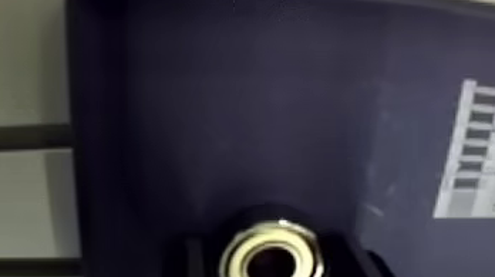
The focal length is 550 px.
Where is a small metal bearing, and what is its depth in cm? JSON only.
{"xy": [270, 263], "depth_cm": 17.7}
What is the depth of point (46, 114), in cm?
16.2
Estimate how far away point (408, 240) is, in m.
0.180
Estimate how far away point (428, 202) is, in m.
0.173
